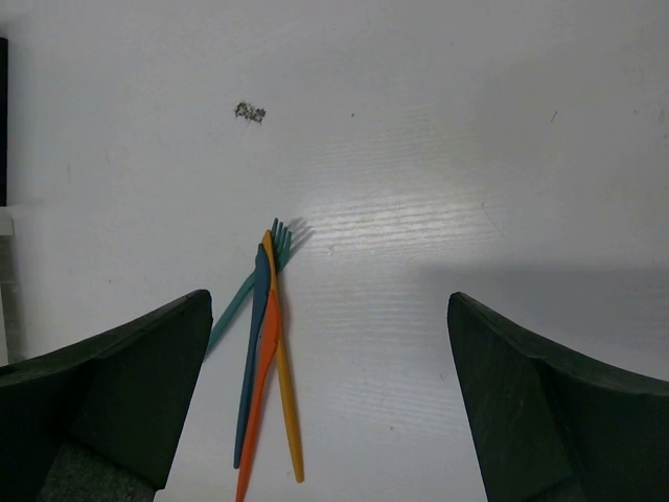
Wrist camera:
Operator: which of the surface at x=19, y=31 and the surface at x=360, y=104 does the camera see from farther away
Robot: the surface at x=19, y=31
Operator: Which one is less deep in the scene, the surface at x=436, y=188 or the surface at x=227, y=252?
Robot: the surface at x=436, y=188
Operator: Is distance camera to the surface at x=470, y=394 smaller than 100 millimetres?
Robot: no
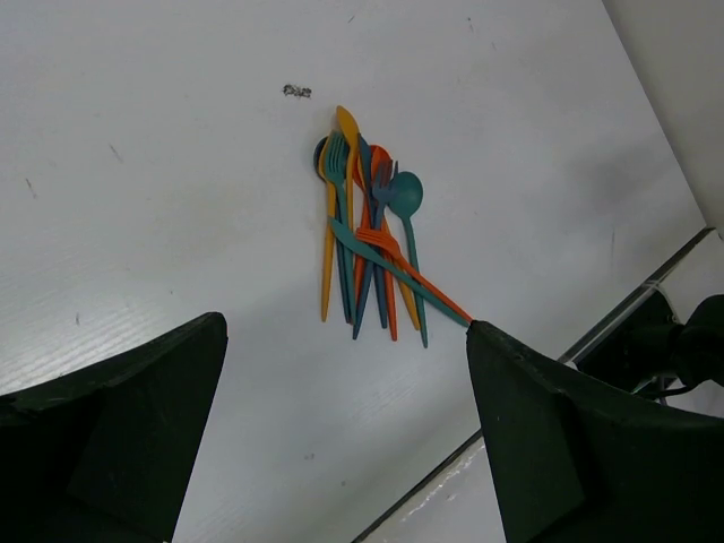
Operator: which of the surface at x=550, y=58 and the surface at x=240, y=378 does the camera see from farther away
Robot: the surface at x=550, y=58
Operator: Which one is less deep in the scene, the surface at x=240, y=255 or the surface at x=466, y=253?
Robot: the surface at x=240, y=255
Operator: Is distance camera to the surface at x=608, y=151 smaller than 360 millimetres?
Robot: no
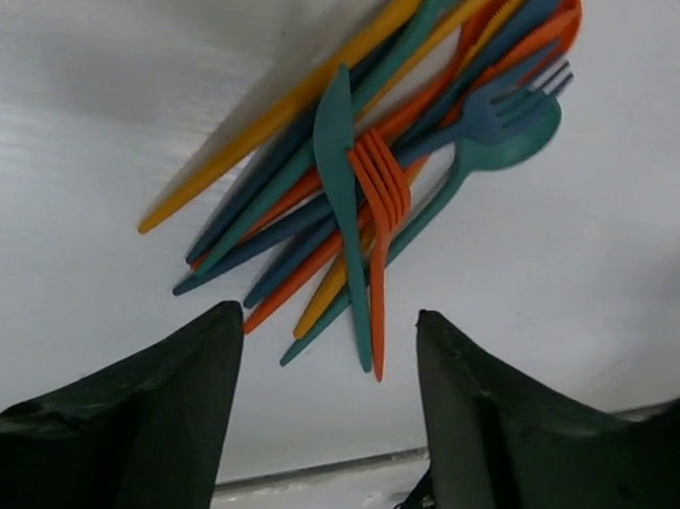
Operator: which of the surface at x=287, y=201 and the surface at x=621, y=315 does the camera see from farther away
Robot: the surface at x=621, y=315
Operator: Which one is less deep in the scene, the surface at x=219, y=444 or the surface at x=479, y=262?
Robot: the surface at x=219, y=444
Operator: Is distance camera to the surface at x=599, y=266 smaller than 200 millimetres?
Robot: no
